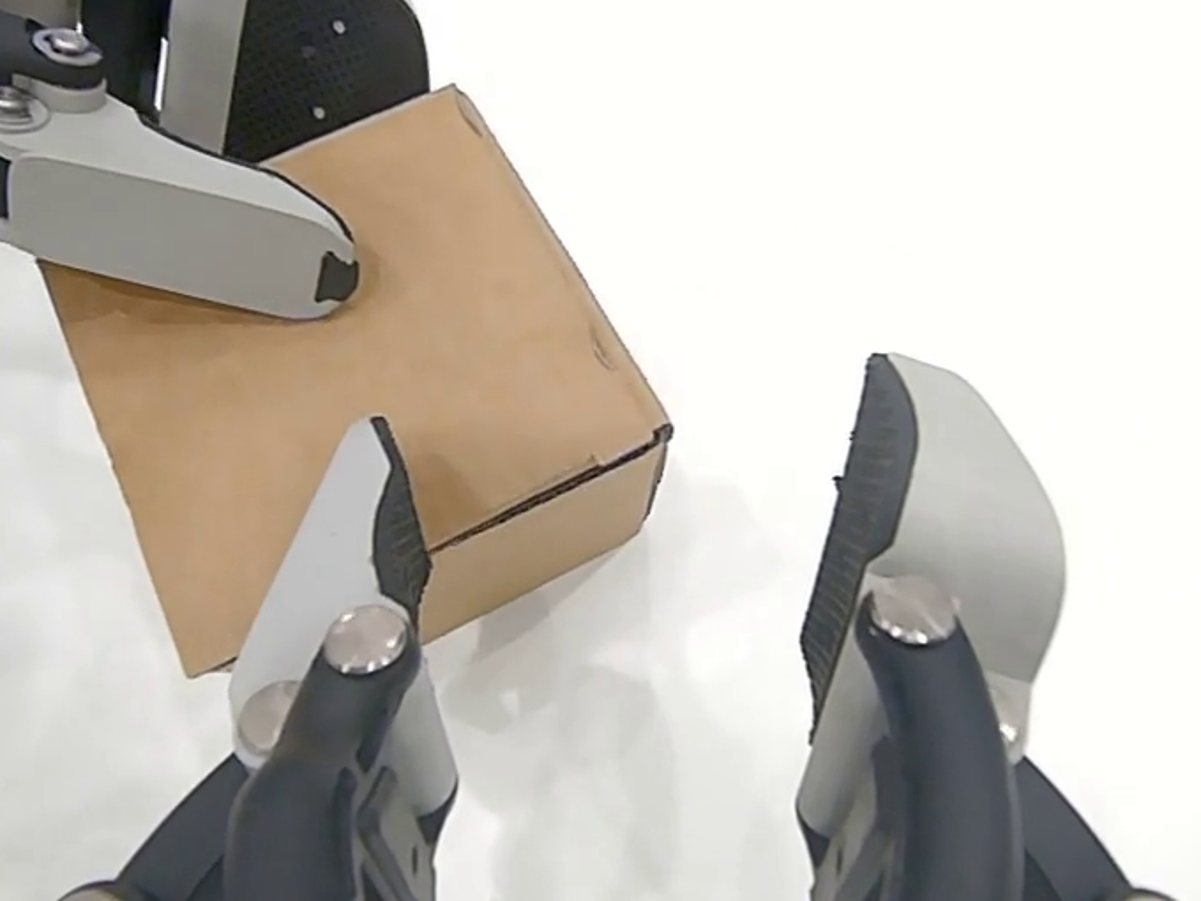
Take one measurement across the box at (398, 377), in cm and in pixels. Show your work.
Physical span ~ 8.2 cm
Endpoints: (129, 505), (587, 289)
Apparent span = sqrt((587 - 129)**2 + (505 - 289)**2) = 506 px
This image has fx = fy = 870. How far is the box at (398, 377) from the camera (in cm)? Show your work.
Depth = focal length * physical span / apparent span = 870 * 8.2 / 506 = 14.1 cm
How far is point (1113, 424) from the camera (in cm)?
23.6
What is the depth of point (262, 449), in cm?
14.2
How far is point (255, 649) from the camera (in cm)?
8.9
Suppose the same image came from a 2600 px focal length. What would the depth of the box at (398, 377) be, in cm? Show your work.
Depth = focal length * physical span / apparent span = 2600 * 8.2 / 506 = 42.1 cm
